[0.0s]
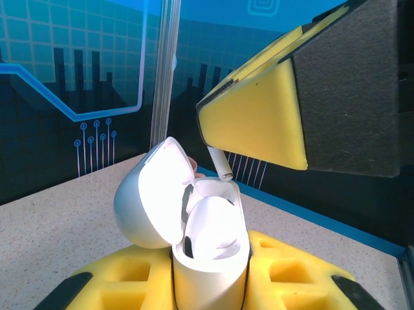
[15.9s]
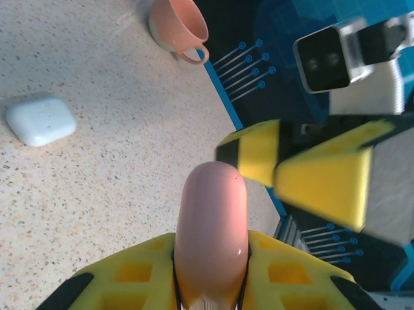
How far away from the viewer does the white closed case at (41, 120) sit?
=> 24 centimeters.
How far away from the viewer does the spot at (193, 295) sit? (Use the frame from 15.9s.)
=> 6 centimeters.
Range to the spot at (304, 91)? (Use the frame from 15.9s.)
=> 61 centimeters.
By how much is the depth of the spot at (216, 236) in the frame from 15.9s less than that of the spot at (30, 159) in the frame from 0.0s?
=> 45 centimeters.
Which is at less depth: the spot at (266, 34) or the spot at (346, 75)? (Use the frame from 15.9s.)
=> The spot at (346, 75).
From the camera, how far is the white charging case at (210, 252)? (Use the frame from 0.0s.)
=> 7 centimeters.
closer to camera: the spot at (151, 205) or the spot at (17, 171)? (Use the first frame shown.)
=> The spot at (151, 205).
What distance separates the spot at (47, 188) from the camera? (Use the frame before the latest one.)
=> 55 centimeters.
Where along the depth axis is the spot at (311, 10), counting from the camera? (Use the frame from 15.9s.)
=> 55 centimeters.
